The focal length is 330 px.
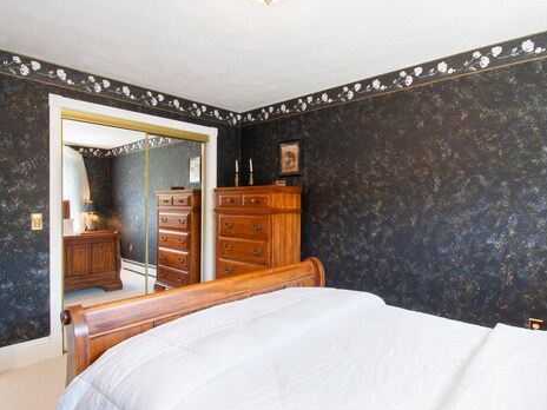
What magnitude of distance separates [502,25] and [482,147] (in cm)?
83

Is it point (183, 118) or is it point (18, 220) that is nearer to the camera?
point (18, 220)

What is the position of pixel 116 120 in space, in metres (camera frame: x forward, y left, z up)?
(3.23, 1.57, 0.83)

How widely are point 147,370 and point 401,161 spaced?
2.65 metres

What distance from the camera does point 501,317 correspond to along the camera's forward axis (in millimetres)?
2514

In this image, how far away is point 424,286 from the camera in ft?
9.37

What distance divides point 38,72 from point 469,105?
3535 mm

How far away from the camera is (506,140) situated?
2502 mm

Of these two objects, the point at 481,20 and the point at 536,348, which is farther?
the point at 481,20

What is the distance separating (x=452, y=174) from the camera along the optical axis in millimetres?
2733

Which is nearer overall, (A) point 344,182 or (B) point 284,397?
(B) point 284,397

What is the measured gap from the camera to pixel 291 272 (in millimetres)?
2265

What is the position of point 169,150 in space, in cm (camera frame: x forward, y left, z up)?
(378, 121, 63)

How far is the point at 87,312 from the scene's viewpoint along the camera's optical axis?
1.26 m

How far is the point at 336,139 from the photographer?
3452mm

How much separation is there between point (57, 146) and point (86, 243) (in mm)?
959

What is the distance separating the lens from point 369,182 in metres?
3.20

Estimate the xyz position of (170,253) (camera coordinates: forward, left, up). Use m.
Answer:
(3.86, 1.23, -0.58)

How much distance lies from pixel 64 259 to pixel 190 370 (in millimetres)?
2519

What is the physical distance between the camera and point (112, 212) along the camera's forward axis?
3416mm

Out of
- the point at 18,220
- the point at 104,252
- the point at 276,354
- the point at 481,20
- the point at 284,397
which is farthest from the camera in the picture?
the point at 104,252

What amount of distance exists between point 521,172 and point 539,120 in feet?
1.21

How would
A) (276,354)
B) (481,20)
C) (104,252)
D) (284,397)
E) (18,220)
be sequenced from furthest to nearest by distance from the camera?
(104,252), (18,220), (481,20), (276,354), (284,397)
